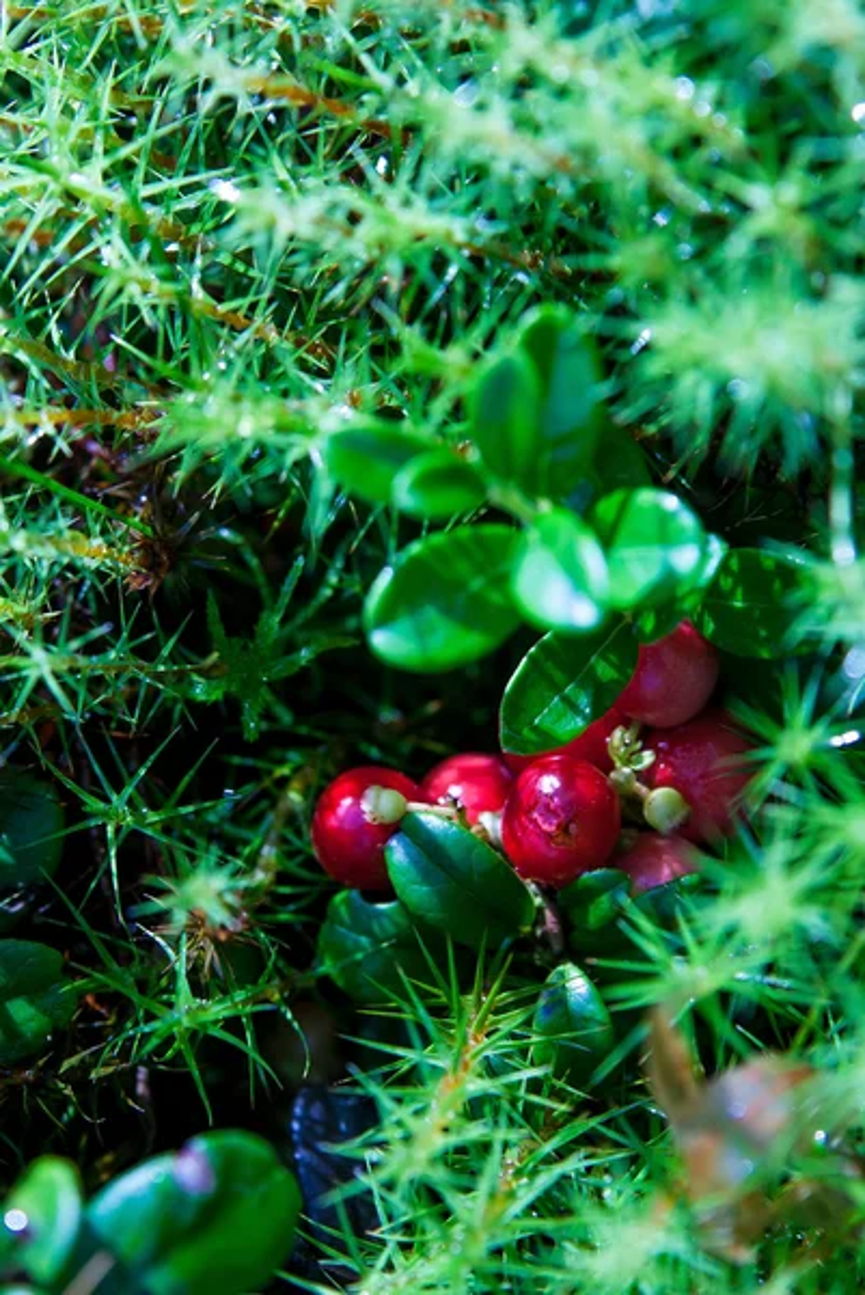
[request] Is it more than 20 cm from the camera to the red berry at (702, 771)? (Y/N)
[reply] N
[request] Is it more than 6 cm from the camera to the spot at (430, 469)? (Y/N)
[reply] Y
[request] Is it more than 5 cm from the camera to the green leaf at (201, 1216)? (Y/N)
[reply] Y
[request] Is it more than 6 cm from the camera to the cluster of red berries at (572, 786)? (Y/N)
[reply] Y
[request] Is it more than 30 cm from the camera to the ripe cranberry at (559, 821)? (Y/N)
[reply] N
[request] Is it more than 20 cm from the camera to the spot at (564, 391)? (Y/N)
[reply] N
